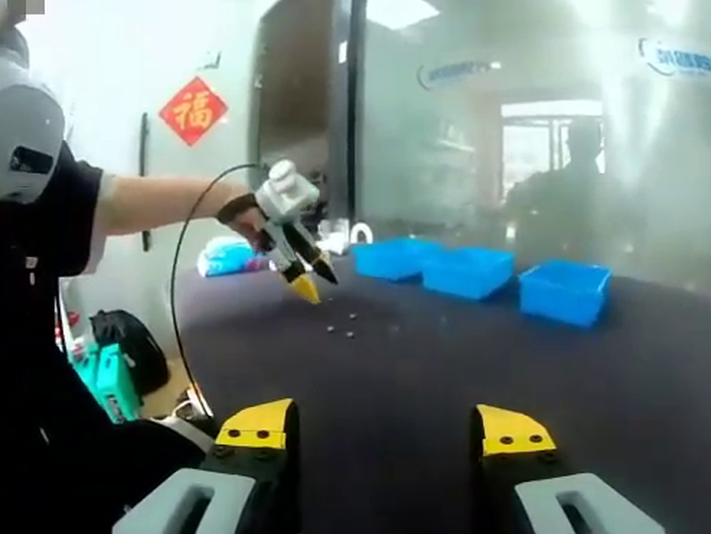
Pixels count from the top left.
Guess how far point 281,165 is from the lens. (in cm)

39.8 cm

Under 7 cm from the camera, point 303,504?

no

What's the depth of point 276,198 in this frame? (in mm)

407 mm

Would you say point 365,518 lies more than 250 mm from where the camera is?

no

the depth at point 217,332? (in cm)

36.6 cm

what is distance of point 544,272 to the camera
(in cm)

42.8 cm

